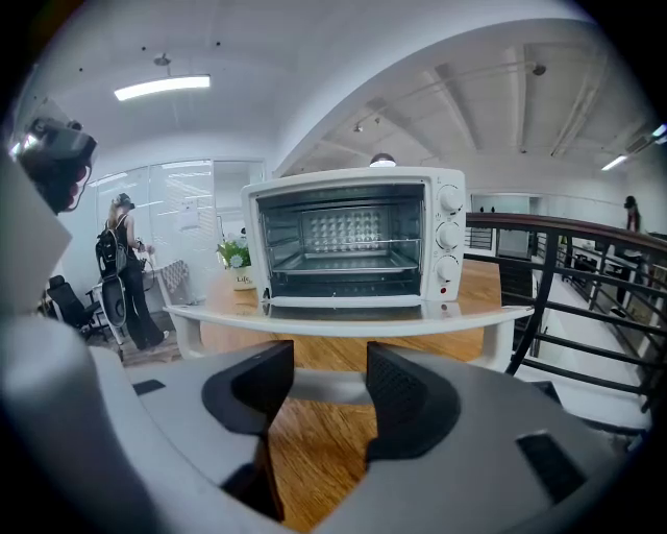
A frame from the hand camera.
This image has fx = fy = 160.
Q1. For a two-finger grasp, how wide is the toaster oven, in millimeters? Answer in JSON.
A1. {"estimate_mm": 253}

